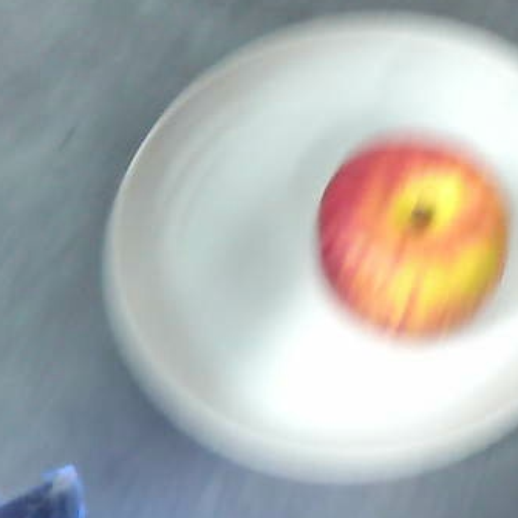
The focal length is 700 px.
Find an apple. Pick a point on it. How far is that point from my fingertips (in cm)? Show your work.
Where the fingertips would meet: pixel (324, 493), depth ≈ 13.4 cm
Apple: pixel (413, 215), depth ≈ 22.8 cm
Forward = object depth − fingertip depth = 22.8 − 13.4 = 9.4 cm
Right of the fingertips ≈ 2.9 cm
Down from the fingertips ≈ -7.3 cm
Distance = √(forward² + right² + down²) = √(9.4² + 2.9² + (-7.3)²) = 12.2 cm
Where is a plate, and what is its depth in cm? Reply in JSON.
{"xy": [235, 331], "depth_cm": 29.6}
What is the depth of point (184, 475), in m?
0.286
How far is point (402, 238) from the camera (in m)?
0.223
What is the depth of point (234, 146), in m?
0.325
